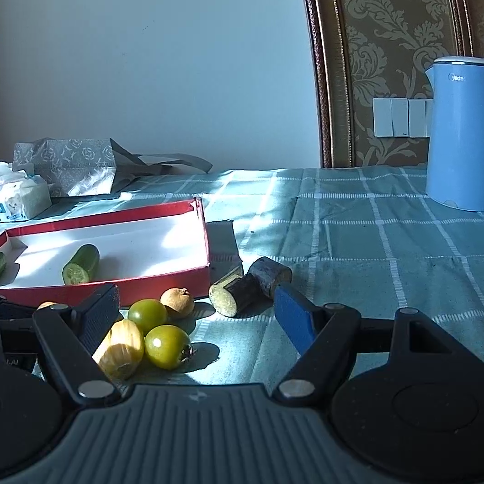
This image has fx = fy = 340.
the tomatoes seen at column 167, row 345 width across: 0.03 metres
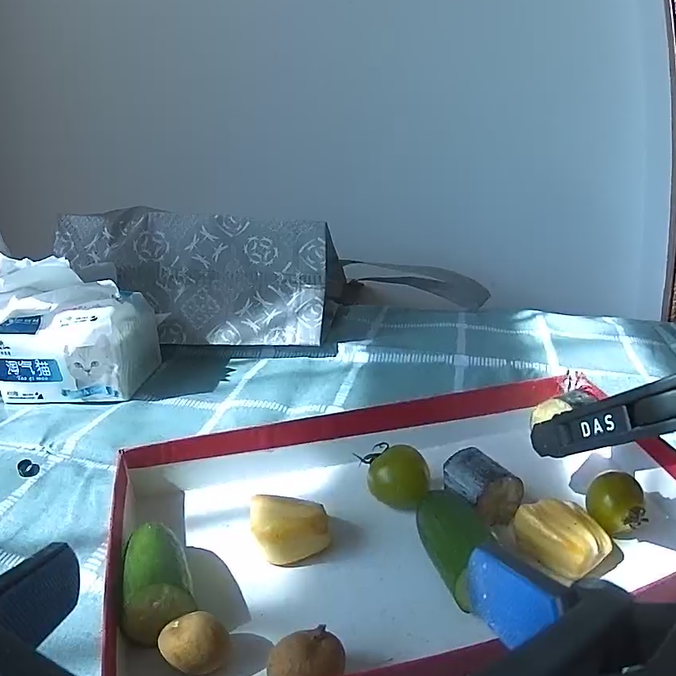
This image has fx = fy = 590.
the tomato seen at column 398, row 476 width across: 0.03 metres
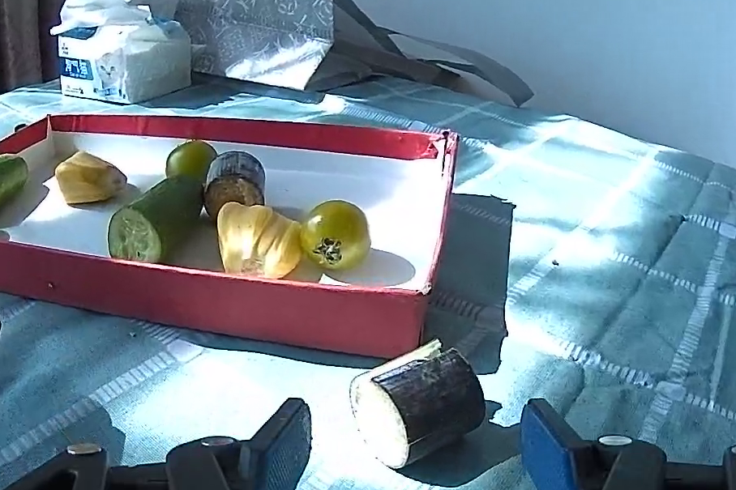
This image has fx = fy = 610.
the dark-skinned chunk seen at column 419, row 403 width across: 0.04 metres
